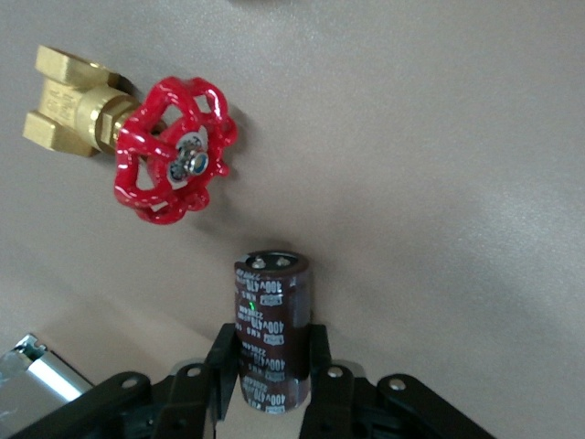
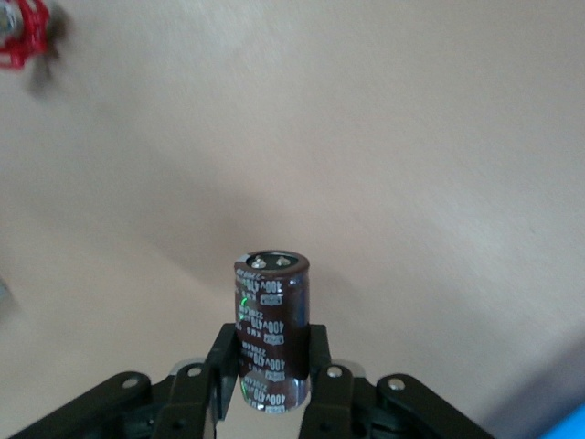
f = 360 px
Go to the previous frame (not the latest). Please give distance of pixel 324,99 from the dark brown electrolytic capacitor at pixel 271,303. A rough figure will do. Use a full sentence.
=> The straight-line distance between pixel 324,99 and the dark brown electrolytic capacitor at pixel 271,303 is 3 inches.
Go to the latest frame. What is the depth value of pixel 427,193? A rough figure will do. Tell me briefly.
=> Looking through the camera, pixel 427,193 is about 8 inches away.
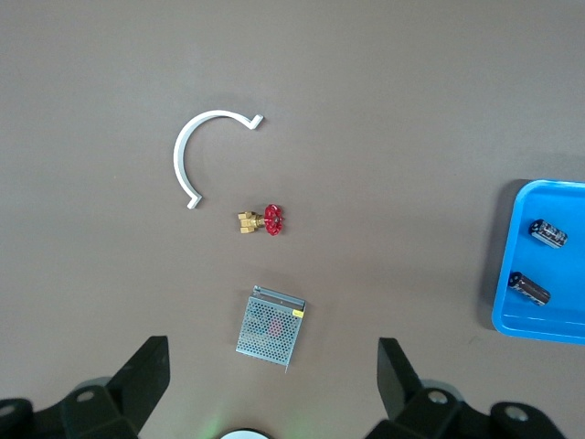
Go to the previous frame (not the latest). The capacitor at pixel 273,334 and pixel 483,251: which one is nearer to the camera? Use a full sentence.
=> Of pixel 483,251 and the capacitor at pixel 273,334, the one nearer the lens is the capacitor at pixel 273,334.
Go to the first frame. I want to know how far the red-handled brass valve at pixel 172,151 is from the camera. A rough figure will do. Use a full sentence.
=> Looking through the camera, the red-handled brass valve at pixel 172,151 is about 4 inches away.
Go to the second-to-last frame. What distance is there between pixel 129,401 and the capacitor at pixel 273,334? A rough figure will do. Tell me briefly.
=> Straight-line distance, pixel 129,401 to the capacitor at pixel 273,334: 2 inches.
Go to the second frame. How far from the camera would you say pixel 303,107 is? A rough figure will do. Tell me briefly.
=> From the lens, pixel 303,107 is about 8 inches away.
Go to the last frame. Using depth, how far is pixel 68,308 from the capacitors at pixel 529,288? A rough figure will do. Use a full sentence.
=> The real-world distance between pixel 68,308 and the capacitors at pixel 529,288 is approximately 33 inches.
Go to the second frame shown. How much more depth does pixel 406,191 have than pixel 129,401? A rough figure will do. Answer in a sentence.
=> The depth of pixel 406,191 minus the depth of pixel 129,401 comes out to 4 inches.
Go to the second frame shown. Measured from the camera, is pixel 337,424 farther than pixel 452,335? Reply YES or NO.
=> NO
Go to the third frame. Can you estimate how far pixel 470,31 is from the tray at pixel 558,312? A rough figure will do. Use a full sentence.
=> From the tray at pixel 558,312 to pixel 470,31 it is 19 inches.
